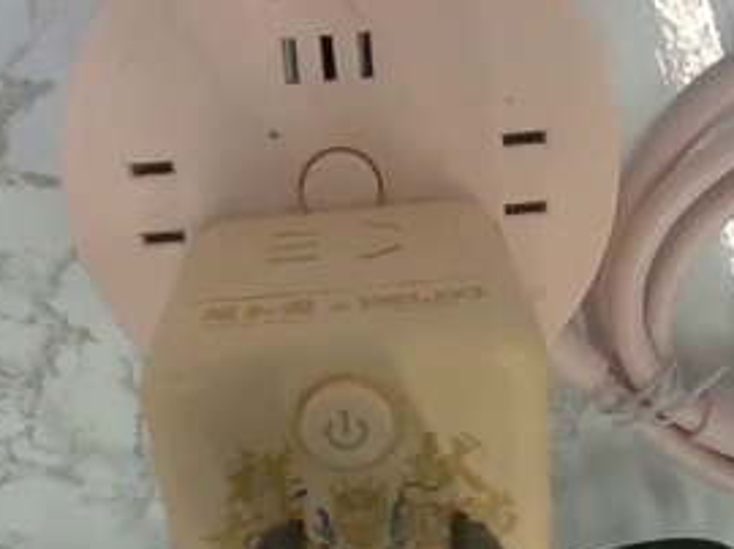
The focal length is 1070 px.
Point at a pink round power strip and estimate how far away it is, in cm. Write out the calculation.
Pixel: (333, 44)
Edges: (65, 116), (611, 105)
Size in the image = √((611 − 65)² + (116 − 105)²) = 546 px
Real size ≈ 9.5 cm
Distance = focal length × real size ÷ size in the image = 1070 × 9.5 ÷ 546 = 18.6 cm
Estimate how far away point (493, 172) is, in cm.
19.0
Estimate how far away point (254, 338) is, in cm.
14.4
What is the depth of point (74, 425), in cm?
24.4
